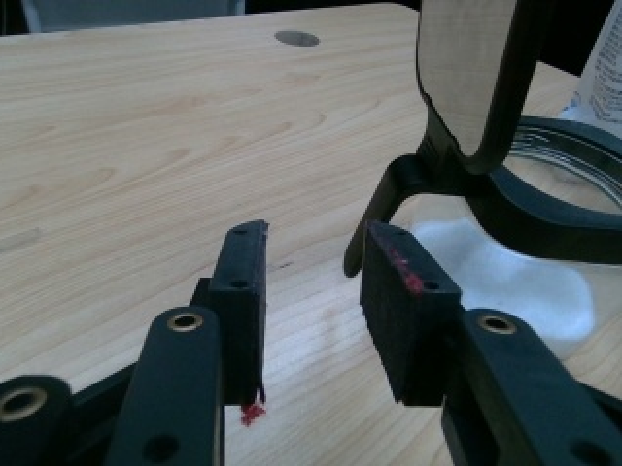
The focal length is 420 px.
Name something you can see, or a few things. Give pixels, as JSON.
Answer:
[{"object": "clear jar", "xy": [531, 263]}]

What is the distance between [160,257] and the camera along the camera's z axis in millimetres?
200

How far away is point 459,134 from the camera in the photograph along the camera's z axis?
12.7 centimetres

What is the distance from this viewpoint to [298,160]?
28.2 centimetres

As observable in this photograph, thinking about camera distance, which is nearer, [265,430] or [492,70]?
[492,70]

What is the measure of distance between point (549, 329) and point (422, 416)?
6.2cm

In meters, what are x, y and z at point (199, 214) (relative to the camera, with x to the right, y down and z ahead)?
(-0.062, -0.010, 0.227)

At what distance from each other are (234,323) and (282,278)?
13.0 centimetres

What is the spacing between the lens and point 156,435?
0.153 ft

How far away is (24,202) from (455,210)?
21.4 cm

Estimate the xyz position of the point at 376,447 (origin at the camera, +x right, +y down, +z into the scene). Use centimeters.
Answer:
(2.3, 7.8, 15.3)

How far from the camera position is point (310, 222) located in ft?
0.78

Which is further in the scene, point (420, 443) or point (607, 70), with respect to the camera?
point (607, 70)

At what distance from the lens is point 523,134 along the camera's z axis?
183 millimetres

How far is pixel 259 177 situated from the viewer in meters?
0.26

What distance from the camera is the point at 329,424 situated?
156mm

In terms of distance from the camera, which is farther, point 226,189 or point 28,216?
point 226,189

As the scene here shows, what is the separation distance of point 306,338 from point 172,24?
0.40 m
